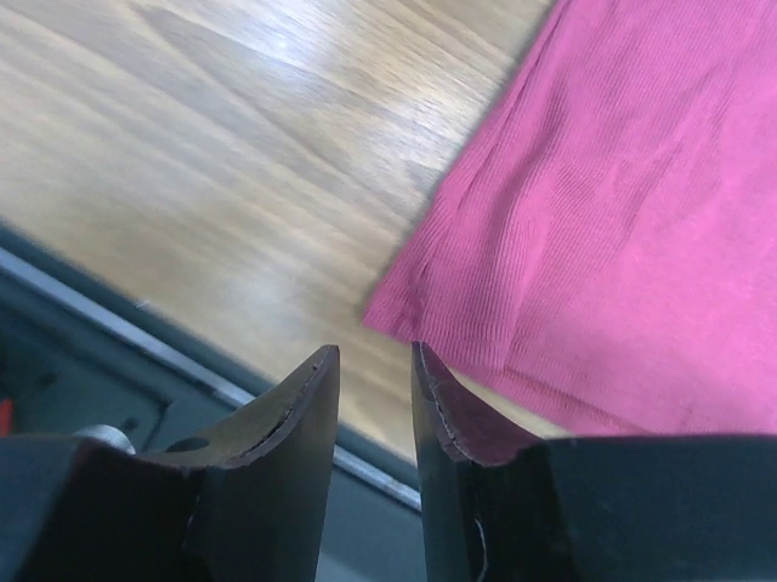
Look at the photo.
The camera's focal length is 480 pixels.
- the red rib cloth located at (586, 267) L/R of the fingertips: right
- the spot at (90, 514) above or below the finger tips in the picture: below
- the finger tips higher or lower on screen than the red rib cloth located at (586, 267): lower
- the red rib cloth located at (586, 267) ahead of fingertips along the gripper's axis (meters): 0.058
